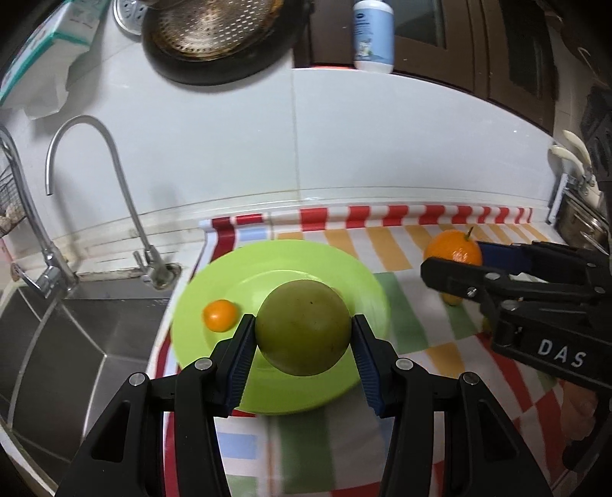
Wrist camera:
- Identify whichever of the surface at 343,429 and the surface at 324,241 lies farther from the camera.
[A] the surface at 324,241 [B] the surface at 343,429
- [A] the surface at 324,241
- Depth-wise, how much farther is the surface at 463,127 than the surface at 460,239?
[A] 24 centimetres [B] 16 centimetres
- [B] 16 centimetres
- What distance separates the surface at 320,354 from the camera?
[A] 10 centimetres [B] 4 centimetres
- [A] 10 centimetres
